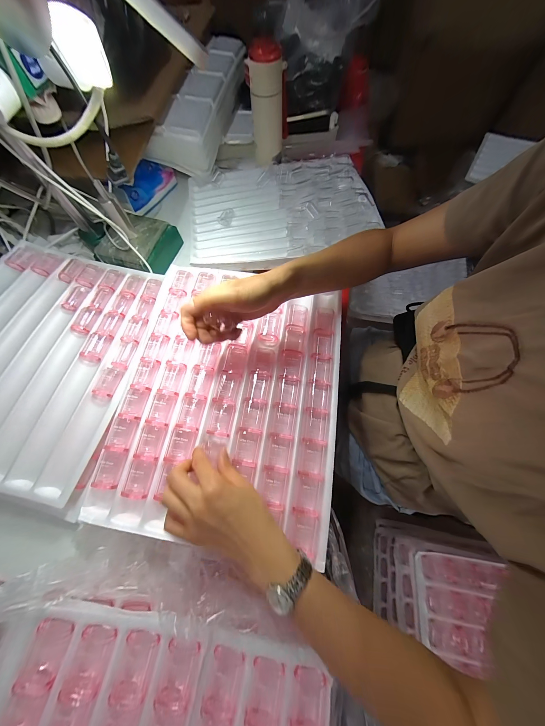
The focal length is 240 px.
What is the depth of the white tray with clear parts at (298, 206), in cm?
50.4
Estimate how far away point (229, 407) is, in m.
0.327
